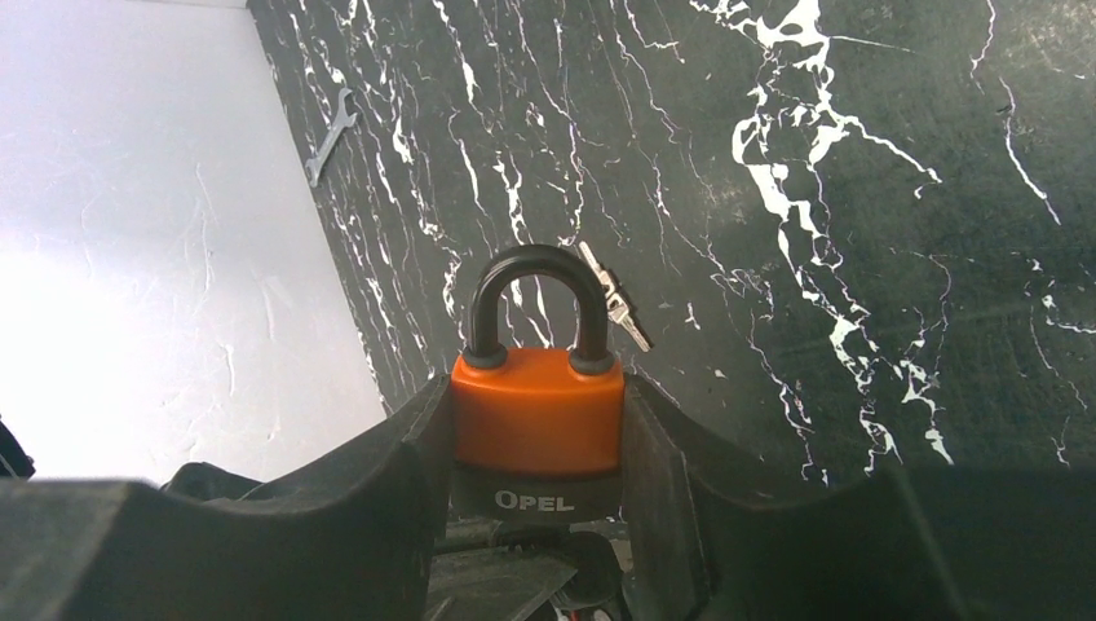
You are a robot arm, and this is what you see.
### Compared with the black shackle, does the padlock have more room between it and the photo's bottom edge? Return JSON.
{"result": "no"}

### Reading the image line by line, starting at the top like a page of text, which of the black shackle or the padlock comes earlier? Return JSON.
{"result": "the black shackle"}

